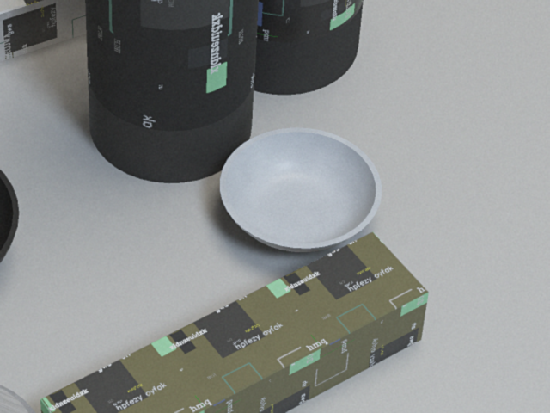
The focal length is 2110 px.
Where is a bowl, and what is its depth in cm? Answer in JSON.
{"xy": [300, 189], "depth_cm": 110.9}
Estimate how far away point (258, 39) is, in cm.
113.2
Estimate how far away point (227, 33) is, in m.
1.047
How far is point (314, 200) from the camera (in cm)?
110.5
